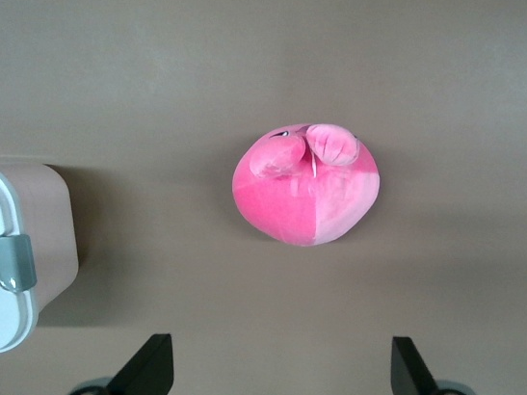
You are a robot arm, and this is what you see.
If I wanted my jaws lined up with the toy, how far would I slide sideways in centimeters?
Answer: right by 0.9
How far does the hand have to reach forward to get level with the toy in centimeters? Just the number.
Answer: 24.1
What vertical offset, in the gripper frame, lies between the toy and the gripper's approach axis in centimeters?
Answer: up by 6.0
